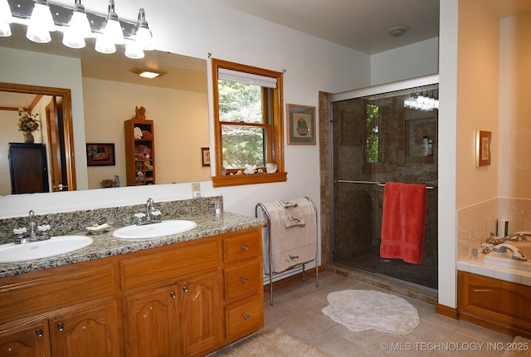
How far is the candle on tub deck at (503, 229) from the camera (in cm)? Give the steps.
Endpoints: (502, 218), (502, 237)
Physical size ≈ 17.7 cm
Apparent size = 237 − 218 = 19 px
Focal length ≈ 320 px
Depth = focal length × physical size / apparent size = 320 × 17.7 / 19 = 298.1 cm
